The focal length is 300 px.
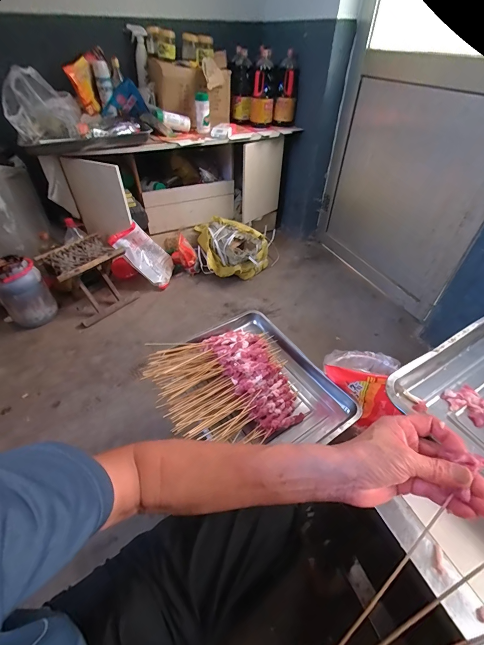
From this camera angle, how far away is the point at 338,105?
4.415ft

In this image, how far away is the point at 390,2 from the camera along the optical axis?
3.521 ft

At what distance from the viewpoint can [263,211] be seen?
1.670 metres

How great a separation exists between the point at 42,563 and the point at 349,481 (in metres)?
0.262

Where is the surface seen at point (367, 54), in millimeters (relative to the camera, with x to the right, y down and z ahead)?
(490, -1045, 1167)

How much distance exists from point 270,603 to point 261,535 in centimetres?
47.0

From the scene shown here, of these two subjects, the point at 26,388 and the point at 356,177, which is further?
the point at 356,177

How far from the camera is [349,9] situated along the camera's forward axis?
112.4 cm

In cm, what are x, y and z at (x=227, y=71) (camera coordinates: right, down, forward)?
(-6.3, -111.4, 132.9)

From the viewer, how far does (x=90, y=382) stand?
1029 millimetres

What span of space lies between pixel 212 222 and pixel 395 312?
979 mm

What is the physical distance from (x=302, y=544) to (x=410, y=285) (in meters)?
1.088

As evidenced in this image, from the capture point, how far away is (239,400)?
66.0cm

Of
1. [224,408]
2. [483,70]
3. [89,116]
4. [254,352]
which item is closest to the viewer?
[224,408]

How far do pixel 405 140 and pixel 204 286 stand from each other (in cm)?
102.2

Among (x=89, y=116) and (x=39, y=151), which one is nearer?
(x=39, y=151)

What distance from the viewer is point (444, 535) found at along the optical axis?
330 mm

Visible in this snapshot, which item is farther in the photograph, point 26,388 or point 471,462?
point 26,388

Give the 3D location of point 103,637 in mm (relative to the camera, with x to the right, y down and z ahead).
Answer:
(-143, 326, 309)

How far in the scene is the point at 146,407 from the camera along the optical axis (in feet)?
3.269

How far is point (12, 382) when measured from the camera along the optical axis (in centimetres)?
103.7

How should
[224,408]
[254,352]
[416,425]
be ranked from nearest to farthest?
[416,425]
[224,408]
[254,352]

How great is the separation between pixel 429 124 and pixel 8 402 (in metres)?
1.750
